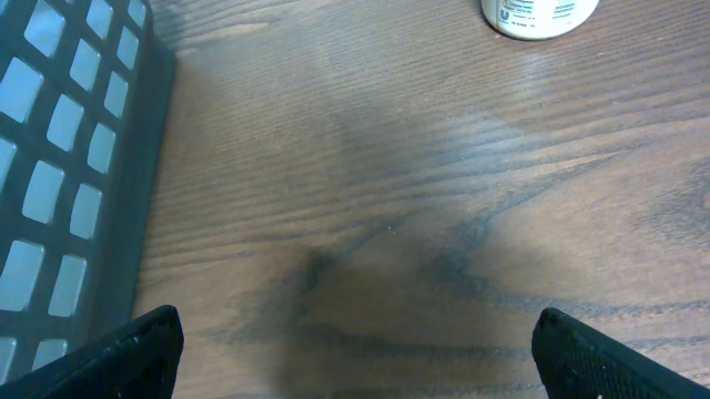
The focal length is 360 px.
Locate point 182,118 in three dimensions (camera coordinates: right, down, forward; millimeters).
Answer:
(-125, -59, 257)

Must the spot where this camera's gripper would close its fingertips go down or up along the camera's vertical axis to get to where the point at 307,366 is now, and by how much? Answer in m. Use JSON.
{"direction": "down", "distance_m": 0.047}

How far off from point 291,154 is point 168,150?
0.308 feet

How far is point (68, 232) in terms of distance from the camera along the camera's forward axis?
16.3 cm

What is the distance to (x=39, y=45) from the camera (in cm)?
16.0

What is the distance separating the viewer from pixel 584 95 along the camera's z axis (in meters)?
0.194

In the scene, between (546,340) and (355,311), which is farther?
(355,311)

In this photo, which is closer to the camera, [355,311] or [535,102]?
[355,311]

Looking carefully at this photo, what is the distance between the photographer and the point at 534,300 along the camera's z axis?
0.533ft

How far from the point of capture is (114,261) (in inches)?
7.73

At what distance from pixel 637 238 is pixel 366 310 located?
0.129 metres

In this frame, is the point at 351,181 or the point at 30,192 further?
the point at 351,181

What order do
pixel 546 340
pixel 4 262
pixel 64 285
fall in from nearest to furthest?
pixel 546 340
pixel 4 262
pixel 64 285

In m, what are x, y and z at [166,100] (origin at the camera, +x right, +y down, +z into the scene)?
(-0.141, -0.074, 0.265)

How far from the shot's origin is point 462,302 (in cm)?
16.9

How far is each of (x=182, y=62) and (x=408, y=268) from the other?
0.238 metres

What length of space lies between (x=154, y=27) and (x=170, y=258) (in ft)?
0.706

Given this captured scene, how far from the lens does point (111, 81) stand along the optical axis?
0.201 m

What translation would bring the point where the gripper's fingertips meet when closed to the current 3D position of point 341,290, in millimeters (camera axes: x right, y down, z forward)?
(-7, 13, 89)

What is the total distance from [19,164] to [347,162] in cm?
14.8

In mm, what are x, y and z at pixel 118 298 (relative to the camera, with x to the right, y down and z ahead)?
(-131, 54, 196)

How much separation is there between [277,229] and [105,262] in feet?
0.296

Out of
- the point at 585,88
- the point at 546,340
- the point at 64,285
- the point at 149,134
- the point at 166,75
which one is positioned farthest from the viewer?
the point at 166,75

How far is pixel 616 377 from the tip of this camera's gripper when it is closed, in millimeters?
57

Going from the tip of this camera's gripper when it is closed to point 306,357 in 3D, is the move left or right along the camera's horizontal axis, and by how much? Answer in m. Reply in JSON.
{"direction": "left", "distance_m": 0.024}

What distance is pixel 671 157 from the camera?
6.75 inches

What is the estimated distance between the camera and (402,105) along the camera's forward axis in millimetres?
218
